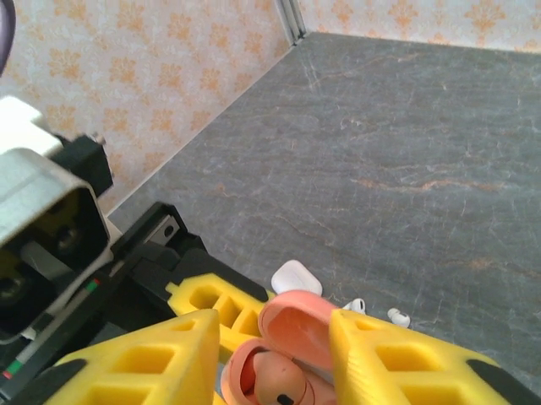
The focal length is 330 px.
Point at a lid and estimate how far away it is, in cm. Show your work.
Location: (300, 325)
Edge pixels: (290, 354), (314, 295)
Size in the image = sqrt((314 - 290)^2 + (354 - 295)^2) = 64 px
Actual size ≈ 2.0 cm
Distance from the camera = focal length * actual size / size in the image = 330 * 2.0 / 64 = 10.3 cm
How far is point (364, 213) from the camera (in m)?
0.418
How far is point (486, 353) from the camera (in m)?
0.286
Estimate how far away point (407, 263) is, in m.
0.359
